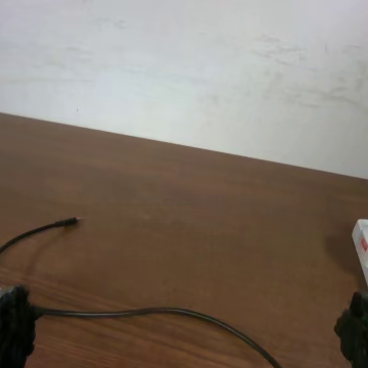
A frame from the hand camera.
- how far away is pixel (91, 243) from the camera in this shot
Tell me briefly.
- Along the camera's viewing axis, pixel (91, 243) is 37.0 centimetres out.
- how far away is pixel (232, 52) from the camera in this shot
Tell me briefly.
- Along the camera's viewing axis, pixel (232, 52) is 54.8 centimetres out.
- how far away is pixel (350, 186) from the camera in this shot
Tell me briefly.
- Along the camera's viewing axis, pixel (350, 186) is 55.9 centimetres out.
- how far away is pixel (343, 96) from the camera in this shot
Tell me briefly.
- Along the camera's viewing axis, pixel (343, 96) is 54.0 centimetres out.
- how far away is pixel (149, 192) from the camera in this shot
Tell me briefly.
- Along the camera's viewing axis, pixel (149, 192) is 47.7 centimetres out.
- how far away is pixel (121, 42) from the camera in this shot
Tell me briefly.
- Along the camera's viewing axis, pixel (121, 42) is 57.9 centimetres out.
